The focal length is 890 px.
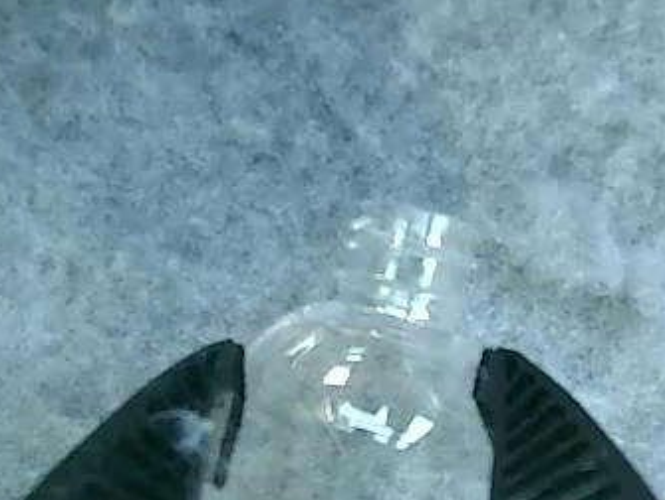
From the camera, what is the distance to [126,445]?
102mm

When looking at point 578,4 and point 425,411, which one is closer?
point 578,4

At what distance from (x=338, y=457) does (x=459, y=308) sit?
33 millimetres

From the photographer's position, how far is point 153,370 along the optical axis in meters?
0.144

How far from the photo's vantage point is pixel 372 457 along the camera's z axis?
150 millimetres

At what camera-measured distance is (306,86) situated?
5.04 inches

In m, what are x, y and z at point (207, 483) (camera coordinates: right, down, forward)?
(-0.014, 0.026, 0.101)

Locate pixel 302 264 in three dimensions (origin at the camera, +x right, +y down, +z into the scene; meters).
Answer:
(-0.005, 0.002, 0.138)

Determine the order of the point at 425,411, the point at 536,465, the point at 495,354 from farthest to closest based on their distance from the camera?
the point at 425,411
the point at 495,354
the point at 536,465

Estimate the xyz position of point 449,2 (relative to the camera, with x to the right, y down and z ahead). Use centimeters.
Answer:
(1.7, -3.5, 12.4)

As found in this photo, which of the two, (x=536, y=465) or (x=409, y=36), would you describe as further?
(x=409, y=36)

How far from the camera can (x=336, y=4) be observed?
0.408 ft

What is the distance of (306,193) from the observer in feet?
0.439

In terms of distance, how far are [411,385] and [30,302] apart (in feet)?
0.198

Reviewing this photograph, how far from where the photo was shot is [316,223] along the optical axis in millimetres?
135

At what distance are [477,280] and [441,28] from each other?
3.9cm

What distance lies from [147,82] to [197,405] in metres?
0.047

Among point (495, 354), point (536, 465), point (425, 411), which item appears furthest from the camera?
point (425, 411)

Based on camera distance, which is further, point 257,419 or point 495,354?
point 257,419

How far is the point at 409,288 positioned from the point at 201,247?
0.032 m

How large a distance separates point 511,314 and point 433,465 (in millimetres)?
30

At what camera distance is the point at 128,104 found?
12.9 cm

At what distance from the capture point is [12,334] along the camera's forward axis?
14.2cm
